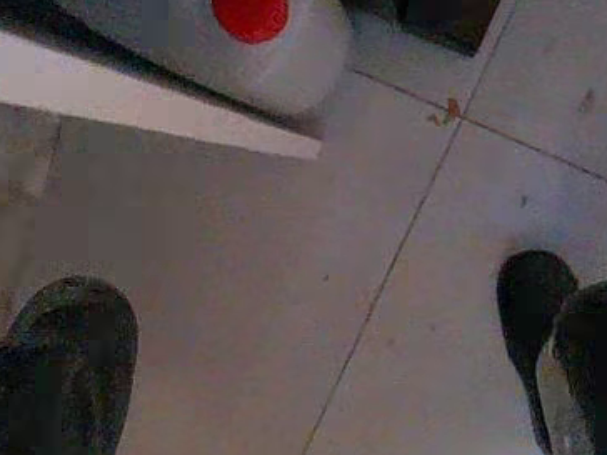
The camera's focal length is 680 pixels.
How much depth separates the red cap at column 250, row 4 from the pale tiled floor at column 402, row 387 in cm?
Around 25.6 cm deeper.
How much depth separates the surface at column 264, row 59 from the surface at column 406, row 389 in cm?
Around 23.0 cm deeper.
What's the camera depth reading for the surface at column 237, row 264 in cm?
Somewhere near 67.1 cm.
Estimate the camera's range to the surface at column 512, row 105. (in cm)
The depth is 60.8 cm.
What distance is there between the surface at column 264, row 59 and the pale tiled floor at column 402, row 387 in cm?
Estimated: 36.3 cm.
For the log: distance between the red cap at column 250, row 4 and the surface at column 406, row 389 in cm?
approx 40.0 cm
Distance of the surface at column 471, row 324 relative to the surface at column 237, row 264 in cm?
My estimate is 23.3 cm.
